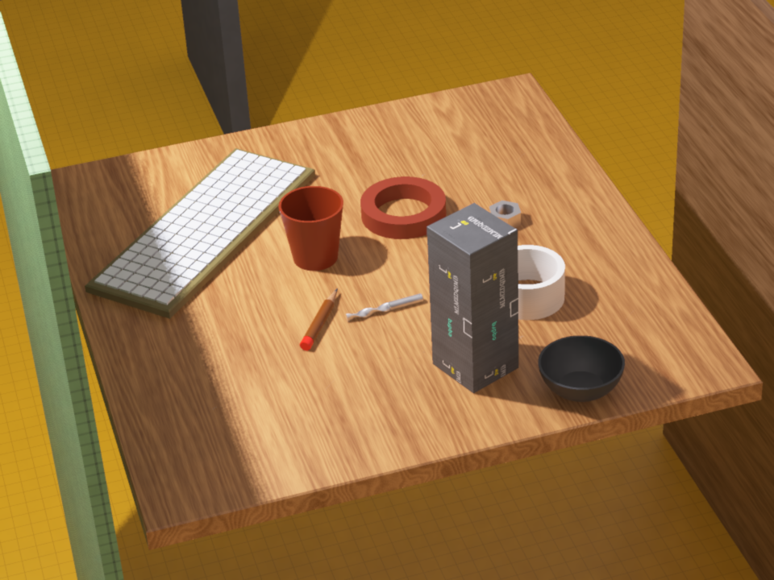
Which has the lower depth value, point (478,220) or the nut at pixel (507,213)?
Point (478,220)

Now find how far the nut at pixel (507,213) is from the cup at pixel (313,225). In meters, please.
0.28 m

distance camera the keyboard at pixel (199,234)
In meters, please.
2.55 m

